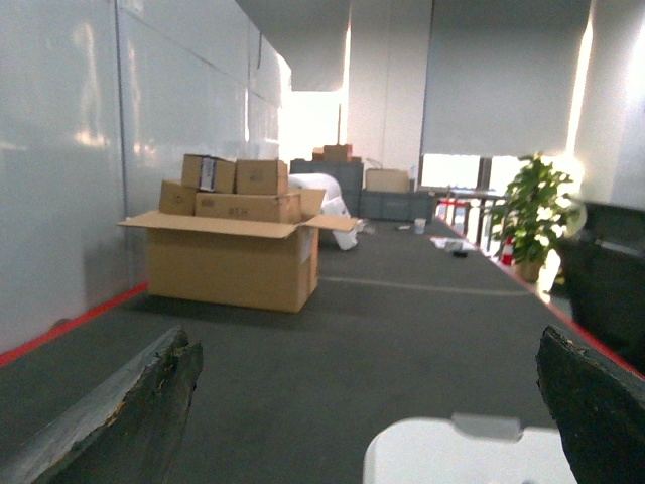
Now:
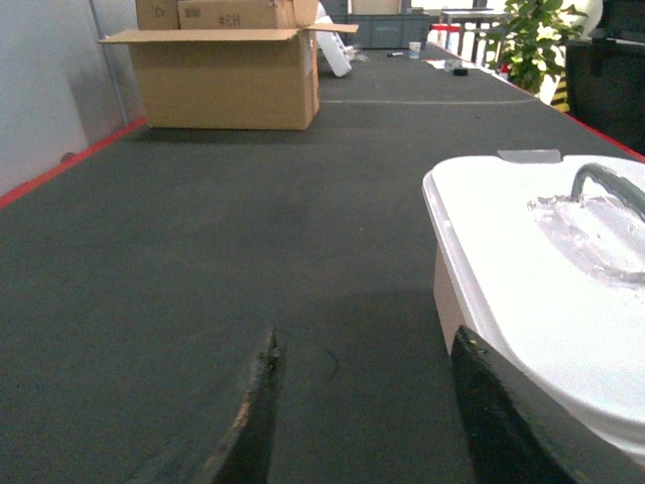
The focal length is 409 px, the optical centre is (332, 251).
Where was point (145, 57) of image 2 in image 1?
[158, 238]
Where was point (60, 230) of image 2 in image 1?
[10, 423]
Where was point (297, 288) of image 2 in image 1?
out of view
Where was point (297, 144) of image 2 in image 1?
[286, 329]
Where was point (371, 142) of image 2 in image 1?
[359, 334]
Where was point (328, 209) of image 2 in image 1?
[295, 422]
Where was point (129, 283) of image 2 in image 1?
out of view
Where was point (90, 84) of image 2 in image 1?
[103, 254]
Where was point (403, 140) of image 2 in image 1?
[392, 334]
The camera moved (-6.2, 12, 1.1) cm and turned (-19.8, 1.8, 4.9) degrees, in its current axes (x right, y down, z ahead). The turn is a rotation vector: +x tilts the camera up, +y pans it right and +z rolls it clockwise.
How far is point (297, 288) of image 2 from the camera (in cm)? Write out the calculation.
In image 1: out of view, so can't triangulate
Estimated depth ~ 52.0 cm
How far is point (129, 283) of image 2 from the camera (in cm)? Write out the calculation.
In image 1: out of view, so can't triangulate
Estimated depth ~ 53.9 cm
